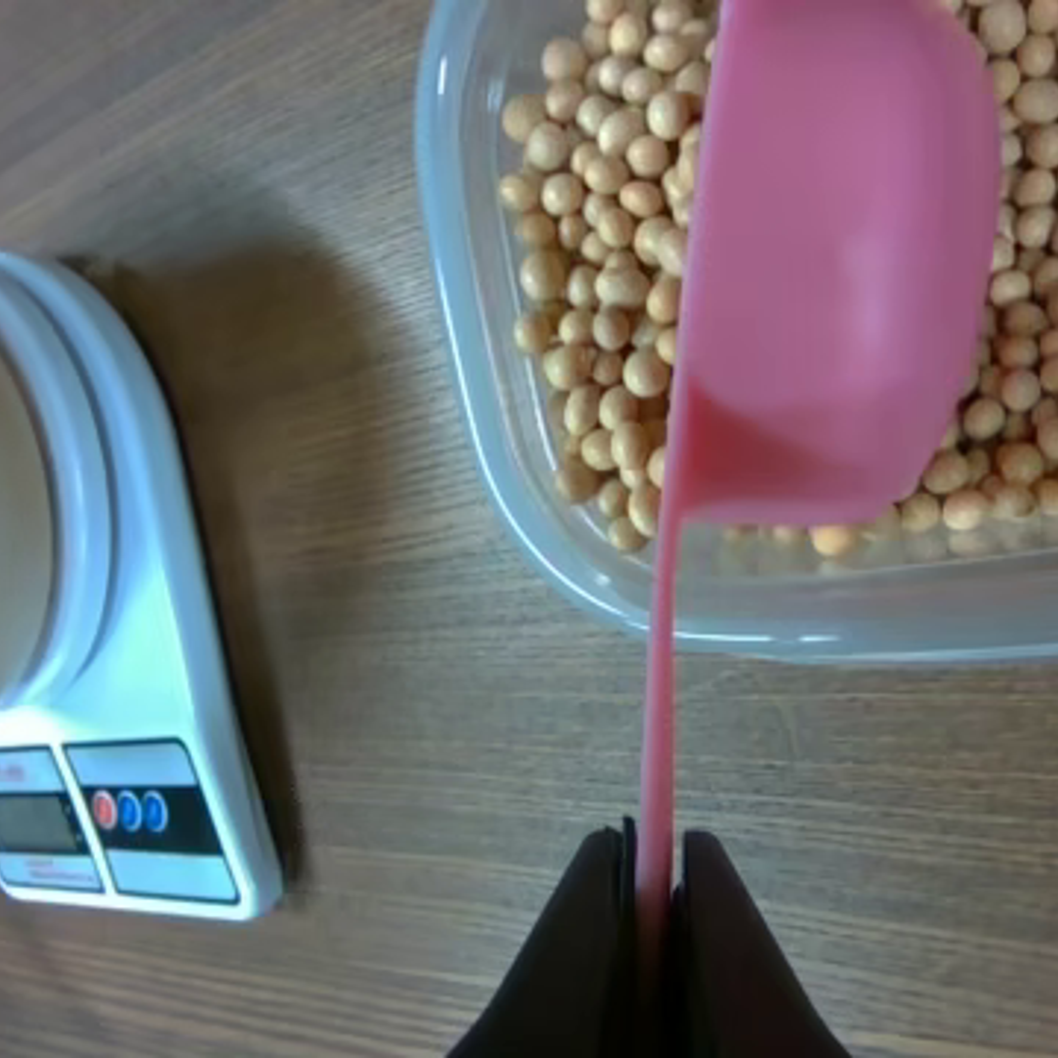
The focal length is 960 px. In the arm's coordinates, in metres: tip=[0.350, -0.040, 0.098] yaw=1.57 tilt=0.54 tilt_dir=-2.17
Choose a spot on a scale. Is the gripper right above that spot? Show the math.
Scale: at (98, 765)
Where the gripper would land: (902, 636)
Error right in the picture ≈ -0.250 m
Error up in the picture ≈ -0.069 m
Picture right, in the arm's axes = (cos(yaw), sin(yaw)) = (cos(1.57), sin(1.57)) = (0.001, 1.000)
Picture up, in the arm's axes = (-sin(yaw), cos(yaw)) = (-1.000, 0.001)
Move = error right × picture right + error up × picture up = -0.250 × (0.001, 1.000) + (-0.069) × (-1.000, 0.001) = (0.069, -0.250) m
Target = tip + move = (0.350, -0.040) + (0.069, -0.250) = (0.419, -0.290) m
Distance to move = √(0.069² + (-0.250)²) = 0.259 m
Lined up (within 0.02 m)? 0.259 ≥ 0.02, so no
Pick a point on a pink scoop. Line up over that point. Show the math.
Pink scoop: at (844, 221)
Where the gripper would land: (902, 636)
Error right in the picture ≈ 0.010 m (measured parallel to the ground, though from here the point appears left of the landing spot)
Error up in the picture ≈ 0.067 m
Picture right, in the arm's axes = (cos(yaw), sin(yaw)) = (cos(1.57), sin(1.57)) = (0.001, 1.000)
Picture up, in the arm's axes = (-sin(yaw), cos(yaw)) = (-1.000, 0.001)
Move = error right × picture right + error up × picture up = 0.010 × (0.001, 1.000) + 0.067 × (-1.000, 0.001) = (-0.067, 0.010) m
Target = tip + move = (0.350, -0.040) + (-0.067, 0.010) = (0.283, -0.030) m
Distance to move = √((-0.067)² + 0.010²) = 0.068 m
Lined up before the move (within 0.02 m)? 0.068 ≥ 0.02, so no
